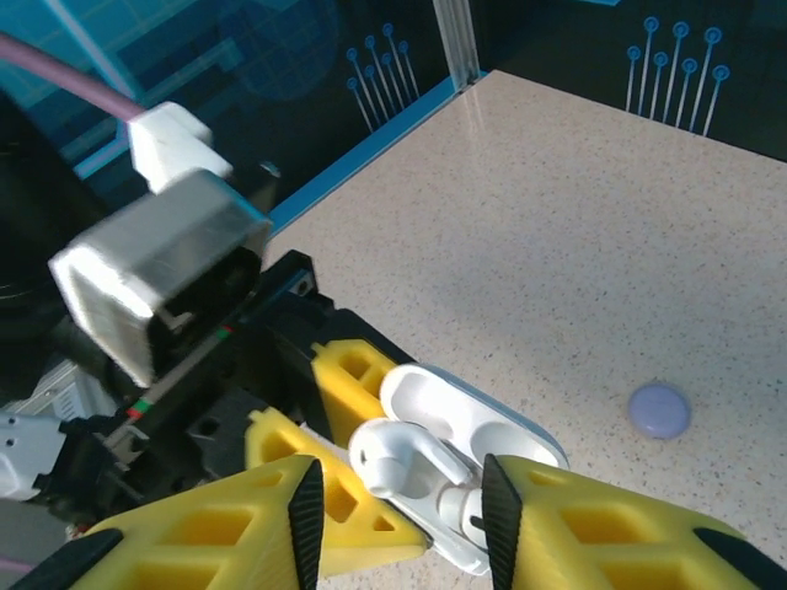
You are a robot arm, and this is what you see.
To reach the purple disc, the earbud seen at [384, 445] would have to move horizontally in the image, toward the right.
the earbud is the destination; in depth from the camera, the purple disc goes closer
